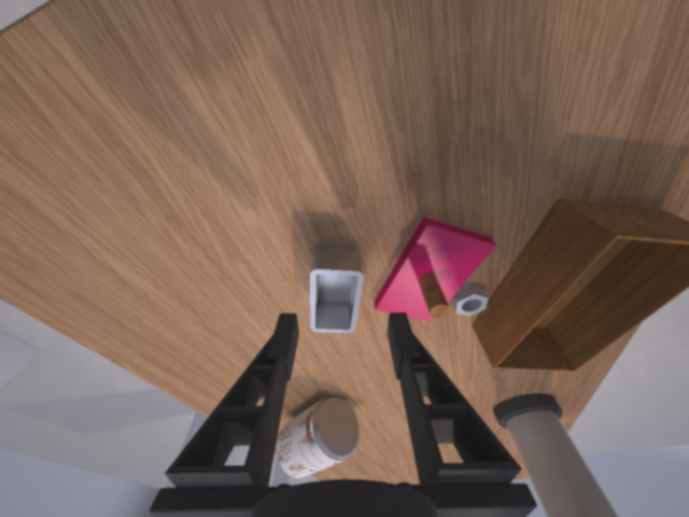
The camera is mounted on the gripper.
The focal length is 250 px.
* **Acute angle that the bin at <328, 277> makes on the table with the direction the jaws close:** 86°
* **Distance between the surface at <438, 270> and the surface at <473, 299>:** 6 centimeters
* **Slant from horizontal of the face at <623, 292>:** 90°
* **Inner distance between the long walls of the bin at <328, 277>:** 3 centimeters
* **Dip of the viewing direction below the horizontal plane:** 52°
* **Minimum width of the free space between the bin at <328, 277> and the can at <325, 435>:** 18 centimeters
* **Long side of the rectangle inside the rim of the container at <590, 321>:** 14 centimeters
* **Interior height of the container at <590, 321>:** 4 centimeters
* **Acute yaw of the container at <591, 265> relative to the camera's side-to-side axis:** 84°
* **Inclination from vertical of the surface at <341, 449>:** 1°
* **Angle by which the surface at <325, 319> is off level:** 90°
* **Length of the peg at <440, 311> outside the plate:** 3 centimeters
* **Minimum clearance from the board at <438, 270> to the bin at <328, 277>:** 2 centimeters
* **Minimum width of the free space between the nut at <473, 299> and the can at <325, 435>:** 22 centimeters
